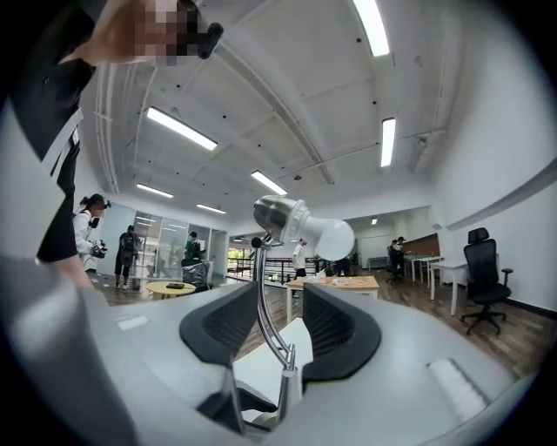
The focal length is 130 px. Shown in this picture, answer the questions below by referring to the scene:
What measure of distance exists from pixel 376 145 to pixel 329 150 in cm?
107.3

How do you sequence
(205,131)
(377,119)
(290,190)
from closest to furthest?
(377,119) < (205,131) < (290,190)

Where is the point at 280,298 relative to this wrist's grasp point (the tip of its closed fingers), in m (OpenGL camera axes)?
(-0.028, -2.093, -3.123)

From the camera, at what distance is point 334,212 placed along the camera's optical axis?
391.6 cm

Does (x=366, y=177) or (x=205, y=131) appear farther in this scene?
(x=366, y=177)

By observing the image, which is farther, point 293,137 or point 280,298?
point 280,298

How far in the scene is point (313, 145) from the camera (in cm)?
269.6

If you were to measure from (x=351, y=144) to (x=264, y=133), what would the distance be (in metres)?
1.999

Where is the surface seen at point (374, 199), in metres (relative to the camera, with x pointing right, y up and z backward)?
(2.686, 0.583, -3.315)

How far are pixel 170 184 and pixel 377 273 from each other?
974.7 centimetres

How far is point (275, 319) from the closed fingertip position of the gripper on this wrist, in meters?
2.576

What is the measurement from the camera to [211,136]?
100.07 inches

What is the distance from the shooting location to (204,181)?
4.404 metres

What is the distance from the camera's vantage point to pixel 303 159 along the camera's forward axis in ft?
11.271

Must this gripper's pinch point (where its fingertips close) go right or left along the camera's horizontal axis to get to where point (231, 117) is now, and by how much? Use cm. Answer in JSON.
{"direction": "left", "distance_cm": 100.9}

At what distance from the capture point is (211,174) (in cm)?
404.1

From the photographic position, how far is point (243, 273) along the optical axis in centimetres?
523.5

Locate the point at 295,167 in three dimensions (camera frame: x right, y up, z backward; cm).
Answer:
(40.6, 155.0, -377.8)

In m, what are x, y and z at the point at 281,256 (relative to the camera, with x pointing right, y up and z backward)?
(-0.017, -1.552, -5.307)

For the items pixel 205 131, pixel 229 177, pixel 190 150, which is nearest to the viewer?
pixel 205 131

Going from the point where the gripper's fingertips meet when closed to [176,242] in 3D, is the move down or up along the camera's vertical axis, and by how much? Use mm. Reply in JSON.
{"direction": "down", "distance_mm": 901}

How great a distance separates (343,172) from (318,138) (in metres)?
1.541

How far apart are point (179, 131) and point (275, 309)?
3712mm

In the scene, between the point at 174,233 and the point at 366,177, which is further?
the point at 174,233

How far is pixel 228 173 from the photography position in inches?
159.82

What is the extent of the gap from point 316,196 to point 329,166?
1.208 metres

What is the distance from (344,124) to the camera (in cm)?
210.2
